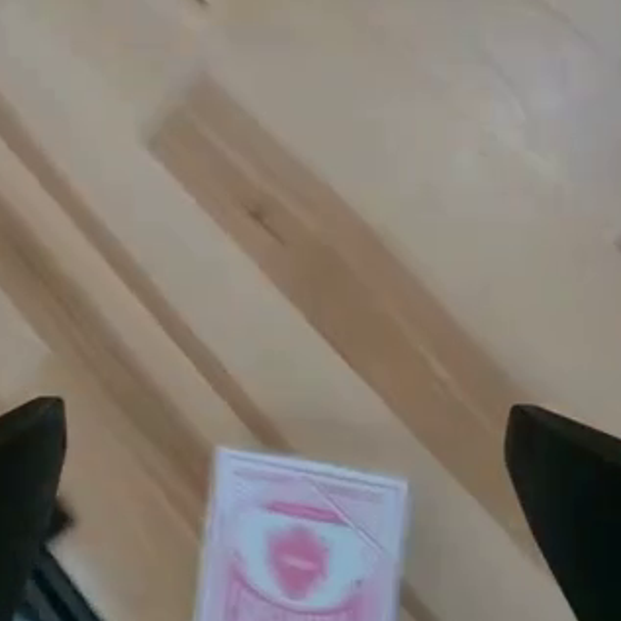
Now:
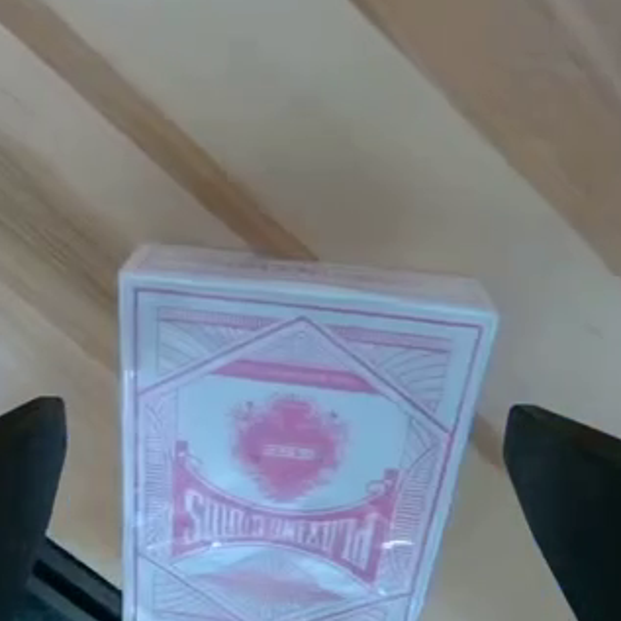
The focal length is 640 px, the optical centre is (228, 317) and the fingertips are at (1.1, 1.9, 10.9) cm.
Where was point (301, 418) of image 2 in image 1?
[305, 540]
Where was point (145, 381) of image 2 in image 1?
[222, 509]
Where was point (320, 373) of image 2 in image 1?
[316, 511]
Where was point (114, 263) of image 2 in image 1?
[204, 460]
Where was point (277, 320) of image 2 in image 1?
[293, 478]
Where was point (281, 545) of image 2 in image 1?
out of view
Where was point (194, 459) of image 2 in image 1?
[243, 563]
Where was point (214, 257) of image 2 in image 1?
[259, 450]
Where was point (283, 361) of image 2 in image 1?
[295, 503]
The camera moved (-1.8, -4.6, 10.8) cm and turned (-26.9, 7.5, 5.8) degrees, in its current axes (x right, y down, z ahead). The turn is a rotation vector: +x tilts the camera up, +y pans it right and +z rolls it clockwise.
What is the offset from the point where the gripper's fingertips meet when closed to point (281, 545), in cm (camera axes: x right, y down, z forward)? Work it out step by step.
Match in image 1: out of view, so can't triangulate
Depth by eye ≈ 13.0 cm
Right of the camera = (x − centre x) × depth / focal length = (281 − 228) × 13.0 / 640 = 1.1 cm
Down from the camera = (y − centre y) × depth / focal length = (545 − 317) × 13.0 / 640 = 4.6 cm
Offset = (right, down, depth) − fingertips = (1.1, 4.6, 13.0) − (1.1, 1.9, 10.9) = (0.0, 2.7, 2.1) cm
Between the fingers? no
